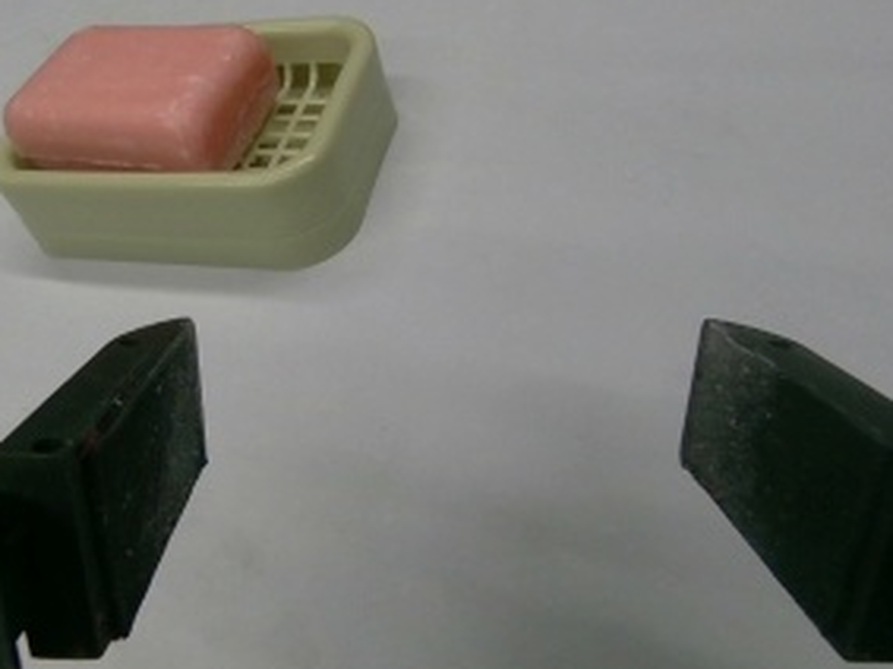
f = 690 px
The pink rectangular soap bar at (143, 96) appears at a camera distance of 20 cm.
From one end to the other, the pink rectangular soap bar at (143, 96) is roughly 8 cm.
